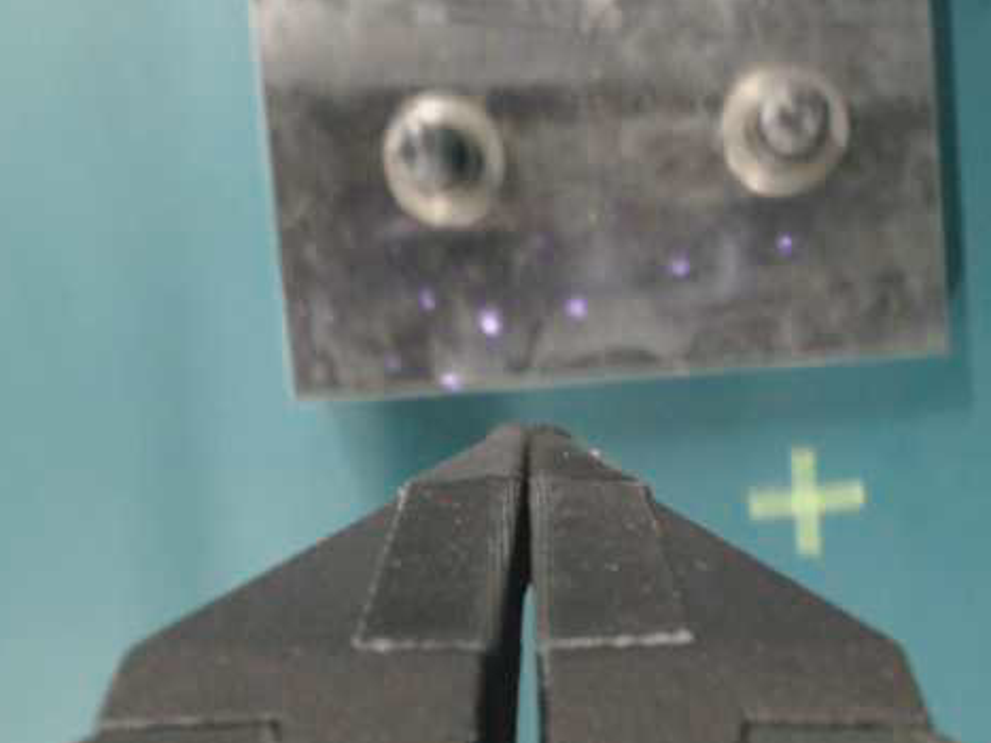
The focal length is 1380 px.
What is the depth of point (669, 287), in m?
0.304
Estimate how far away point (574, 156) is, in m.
0.303
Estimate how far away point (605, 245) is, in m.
0.304
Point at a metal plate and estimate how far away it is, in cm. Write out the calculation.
Pixel: (622, 257)
Endpoints: (275, 176), (934, 121)
Apparent size = √((934 − 275)² + (176 − 121)²) = 661 px
Physical size ≈ 14.5 cm
Distance = focal length × physical size / apparent size = 1380 × 14.5 / 661 = 30.3 cm
